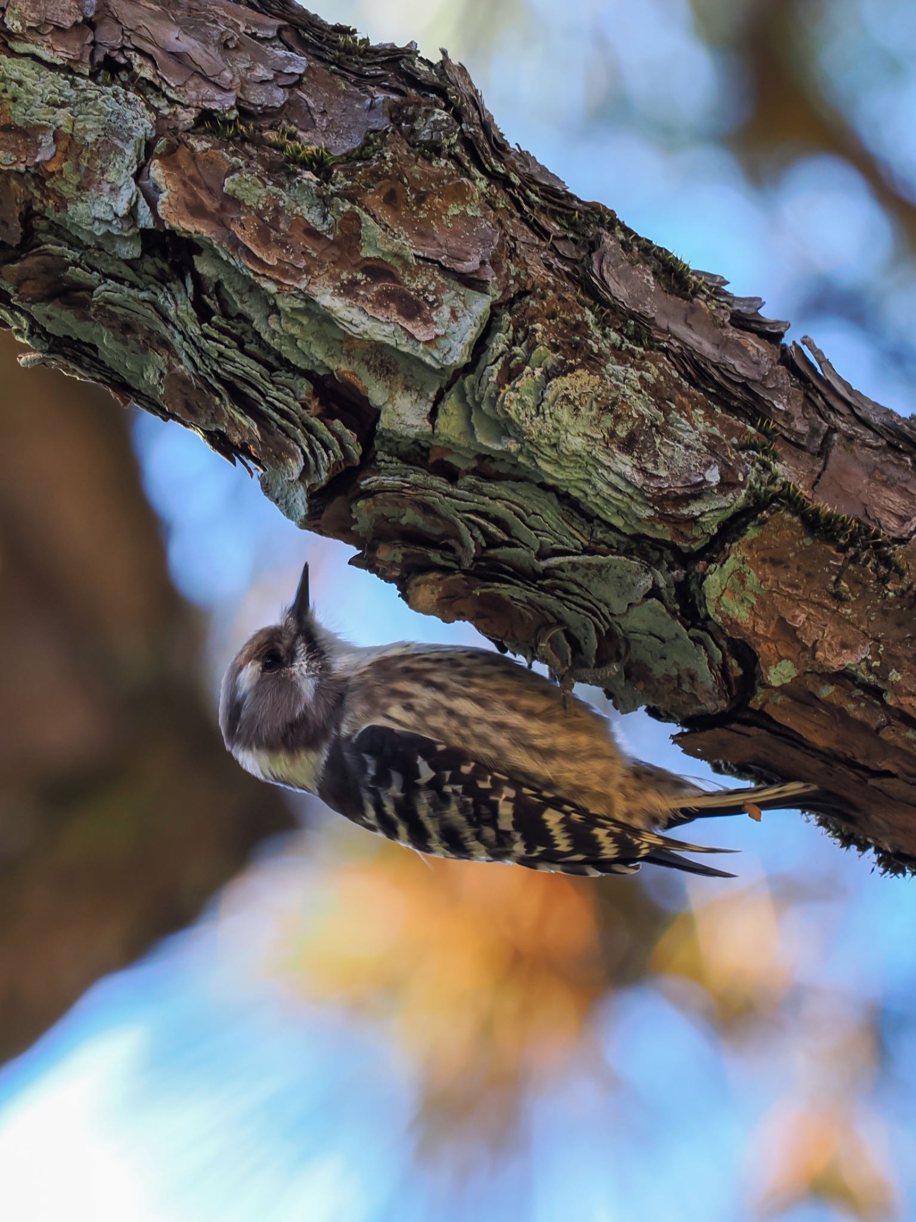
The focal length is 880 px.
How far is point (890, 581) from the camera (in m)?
0.130
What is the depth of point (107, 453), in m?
0.211
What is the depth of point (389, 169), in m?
0.120
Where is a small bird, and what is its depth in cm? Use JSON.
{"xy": [459, 755], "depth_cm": 18.2}
